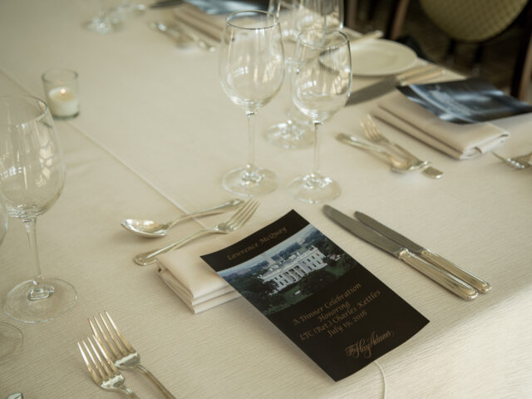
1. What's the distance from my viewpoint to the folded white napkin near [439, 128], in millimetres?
Estimated at 1097 millimetres.
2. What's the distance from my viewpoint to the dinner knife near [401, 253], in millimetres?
Estimated at 909 millimetres.
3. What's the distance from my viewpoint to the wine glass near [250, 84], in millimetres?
Estimated at 966 millimetres.
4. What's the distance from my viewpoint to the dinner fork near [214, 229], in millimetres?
Estimated at 940 millimetres.
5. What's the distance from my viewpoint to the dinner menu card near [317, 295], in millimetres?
Estimated at 849 millimetres.
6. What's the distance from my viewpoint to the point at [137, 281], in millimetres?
Estimated at 881 millimetres.
